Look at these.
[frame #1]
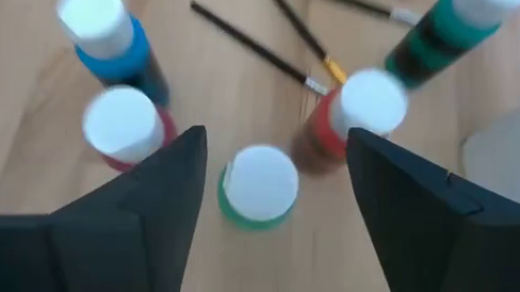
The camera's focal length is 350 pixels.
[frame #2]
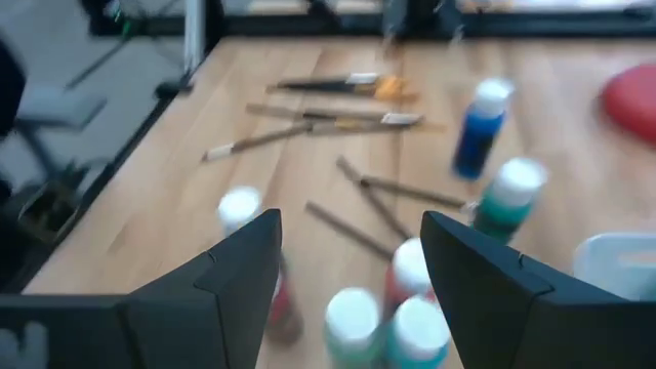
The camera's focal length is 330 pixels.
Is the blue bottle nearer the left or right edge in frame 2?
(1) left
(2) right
2
